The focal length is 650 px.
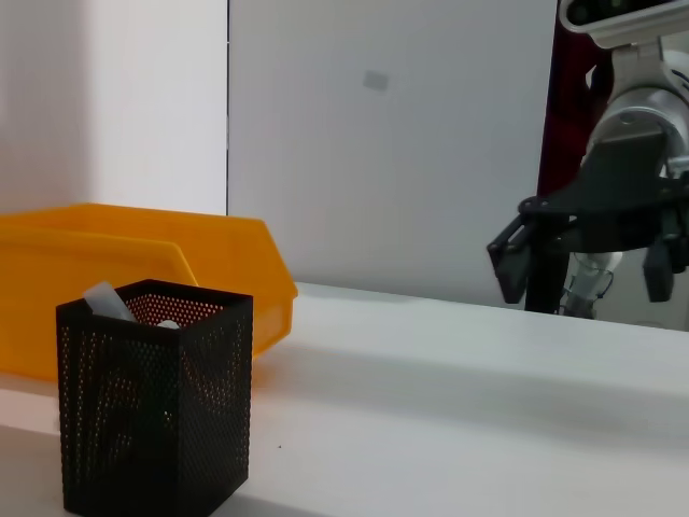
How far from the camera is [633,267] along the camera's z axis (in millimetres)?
2116

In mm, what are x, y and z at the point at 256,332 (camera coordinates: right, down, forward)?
(-62, 55, 506)

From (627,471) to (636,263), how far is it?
187.0cm

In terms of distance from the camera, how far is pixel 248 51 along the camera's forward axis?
33.65 inches

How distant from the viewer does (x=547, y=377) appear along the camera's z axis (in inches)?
22.11

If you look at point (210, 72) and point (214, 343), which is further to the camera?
point (210, 72)

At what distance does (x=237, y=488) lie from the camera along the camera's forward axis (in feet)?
1.22

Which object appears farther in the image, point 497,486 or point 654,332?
point 654,332

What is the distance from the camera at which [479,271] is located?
0.83 meters

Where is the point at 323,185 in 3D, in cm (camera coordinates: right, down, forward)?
(-1.8, -9.9, 85.9)

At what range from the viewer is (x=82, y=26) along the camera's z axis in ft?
1.97

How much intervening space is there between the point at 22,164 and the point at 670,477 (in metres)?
0.53

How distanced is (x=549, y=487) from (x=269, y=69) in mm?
635

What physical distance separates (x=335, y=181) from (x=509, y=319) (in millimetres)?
284

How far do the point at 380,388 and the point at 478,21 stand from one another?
1.572 ft

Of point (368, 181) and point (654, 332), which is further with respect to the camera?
point (368, 181)

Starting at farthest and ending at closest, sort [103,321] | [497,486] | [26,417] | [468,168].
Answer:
[468,168] > [26,417] > [497,486] > [103,321]

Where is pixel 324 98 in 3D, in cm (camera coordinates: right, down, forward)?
(-1.6, -20.8, 83.9)

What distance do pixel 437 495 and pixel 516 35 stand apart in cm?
58.1

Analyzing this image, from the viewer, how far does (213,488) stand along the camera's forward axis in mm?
345

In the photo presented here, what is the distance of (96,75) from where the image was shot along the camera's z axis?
625 mm

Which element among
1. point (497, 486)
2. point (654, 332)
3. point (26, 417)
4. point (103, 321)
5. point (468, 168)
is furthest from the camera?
point (468, 168)

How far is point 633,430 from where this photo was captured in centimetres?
46.9
